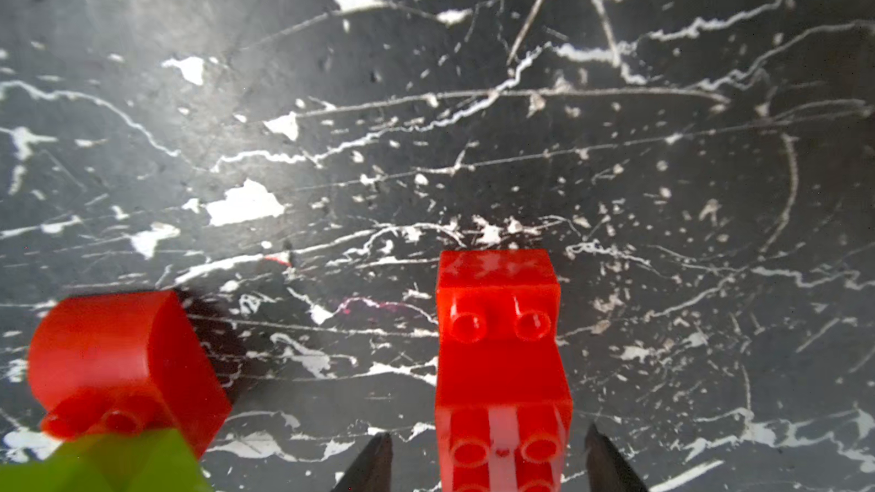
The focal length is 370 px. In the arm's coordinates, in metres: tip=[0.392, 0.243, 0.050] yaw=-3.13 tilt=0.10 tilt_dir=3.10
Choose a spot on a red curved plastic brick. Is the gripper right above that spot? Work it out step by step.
Red curved plastic brick: at (504, 401)
Going straight down, the gripper lands at: (494, 457)
Error right in the image ≈ 0.002 m
Error up in the image ≈ 0.020 m
Image right, in the arm's axes = (cos(yaw), sin(yaw)) = (cos(-3.13), sin(-3.13)) = (-1.000, -0.012)
Image up, in the arm's axes = (-sin(yaw), cos(yaw)) = (0.012, -1.000)
Move = error right * image right + error up * image up = 0.002 * (-1.000, -0.012) + 0.020 * (0.012, -1.000) = (-0.002, -0.020) m
New position = tip + move = (0.392, 0.243) + (-0.002, -0.020) = (0.390, 0.223) m
Distance to move = sqrt((-0.002)^2 + (-0.020)^2) = 0.02010 m
Lined up (within 0.02 m)? 0.02010 >= 0.02, so no
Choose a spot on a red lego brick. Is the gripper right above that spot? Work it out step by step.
Red lego brick: at (123, 376)
Going straight down, the gripper lands at: (494, 457)
Error right in the image ≈ -0.097 m
Error up in the image ≈ 0.014 m
Image right, in the arm's axes = (cos(yaw), sin(yaw)) = (cos(-3.13), sin(-3.13)) = (-1.000, -0.012)
Image up, in the arm's axes = (-sin(yaw), cos(yaw)) = (0.012, -1.000)
Move = error right * image right + error up * image up = -0.097 * (-1.000, -0.012) + 0.014 * (0.012, -1.000) = (0.097, -0.013) m
New position = tip + move = (0.392, 0.243) + (0.097, -0.013) = (0.489, 0.230) m
Distance to move = sqrt(0.097^2 + (-0.013)^2) = 0.098 m
Lined up (within 0.02 m)? 0.098 >= 0.02, so no
